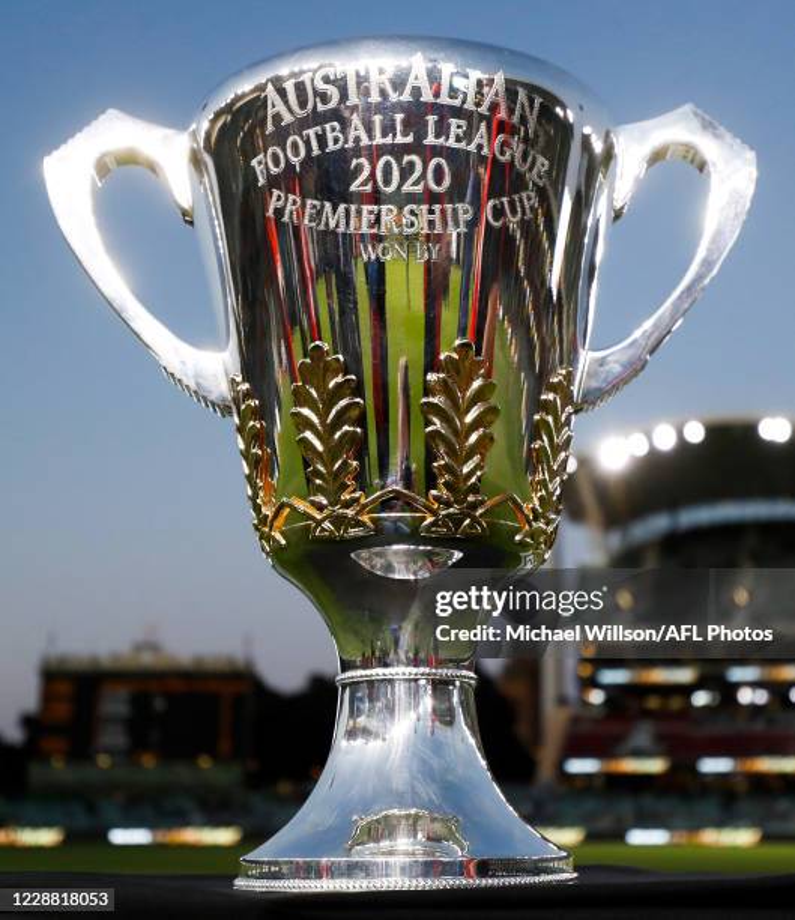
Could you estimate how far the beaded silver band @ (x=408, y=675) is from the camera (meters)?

~1.127 metres

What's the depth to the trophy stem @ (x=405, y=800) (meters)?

~1.077 metres

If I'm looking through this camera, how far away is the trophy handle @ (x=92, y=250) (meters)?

~1.186 metres

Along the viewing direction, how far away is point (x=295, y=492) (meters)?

~1.118 metres

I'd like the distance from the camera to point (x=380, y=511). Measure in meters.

~1.093 metres

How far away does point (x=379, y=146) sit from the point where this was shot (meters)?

~1.099 metres

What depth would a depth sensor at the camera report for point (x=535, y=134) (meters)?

~1.125 metres

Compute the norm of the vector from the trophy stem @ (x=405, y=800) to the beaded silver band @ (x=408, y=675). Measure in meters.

~0.076 metres

